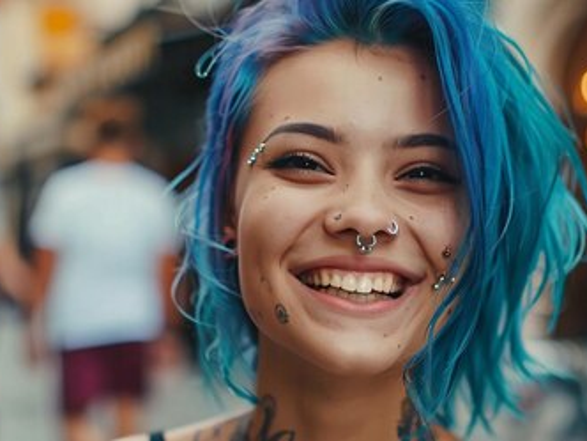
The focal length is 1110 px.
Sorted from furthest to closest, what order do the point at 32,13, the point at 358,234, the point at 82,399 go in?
the point at 32,13 > the point at 82,399 > the point at 358,234

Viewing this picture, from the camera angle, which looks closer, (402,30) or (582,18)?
(402,30)

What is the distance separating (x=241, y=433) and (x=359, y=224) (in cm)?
42

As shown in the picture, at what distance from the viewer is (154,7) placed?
564 cm

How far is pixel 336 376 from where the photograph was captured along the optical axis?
136cm

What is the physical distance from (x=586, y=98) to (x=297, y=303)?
435 cm

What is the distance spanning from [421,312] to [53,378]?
310 cm

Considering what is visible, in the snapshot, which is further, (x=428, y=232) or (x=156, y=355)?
(x=156, y=355)

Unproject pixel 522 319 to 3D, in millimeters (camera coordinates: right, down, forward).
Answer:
(312, 135, 1516)

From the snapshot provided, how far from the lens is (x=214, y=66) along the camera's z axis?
152 cm

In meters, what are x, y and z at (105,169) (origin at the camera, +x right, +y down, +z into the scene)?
(-0.57, -0.15, 3.32)

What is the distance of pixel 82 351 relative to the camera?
3.45m

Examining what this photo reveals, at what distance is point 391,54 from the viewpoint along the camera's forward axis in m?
1.31

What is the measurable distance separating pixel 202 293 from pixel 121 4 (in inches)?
188

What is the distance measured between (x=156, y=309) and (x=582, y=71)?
2790mm

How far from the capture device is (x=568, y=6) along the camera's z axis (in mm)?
5186

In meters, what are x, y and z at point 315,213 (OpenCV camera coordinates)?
(0.03, -0.01, 1.27)

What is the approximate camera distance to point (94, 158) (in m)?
3.39

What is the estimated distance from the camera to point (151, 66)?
21.2 ft

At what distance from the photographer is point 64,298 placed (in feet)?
11.2

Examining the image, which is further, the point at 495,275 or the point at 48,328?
the point at 48,328

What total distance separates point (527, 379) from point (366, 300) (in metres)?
0.45

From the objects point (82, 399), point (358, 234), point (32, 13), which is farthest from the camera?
point (32, 13)
